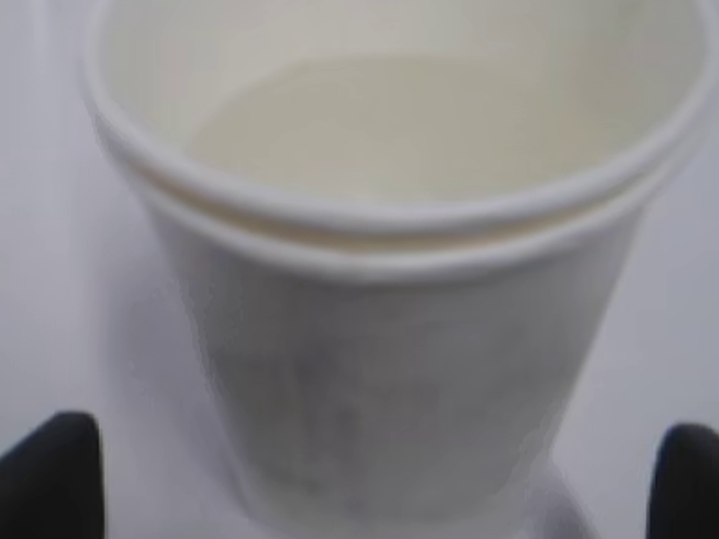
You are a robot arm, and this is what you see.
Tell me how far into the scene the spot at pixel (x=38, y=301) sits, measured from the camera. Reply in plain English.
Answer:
In this image, the depth of the spot at pixel (x=38, y=301) is roughly 18.4 cm.
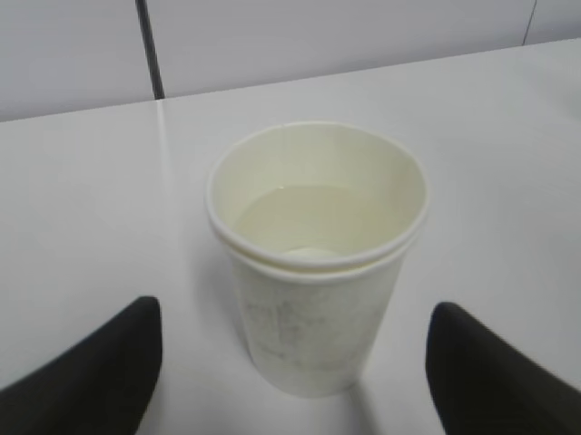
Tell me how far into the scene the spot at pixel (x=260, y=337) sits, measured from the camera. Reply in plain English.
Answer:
In this image, the depth of the spot at pixel (x=260, y=337) is roughly 15.4 cm.
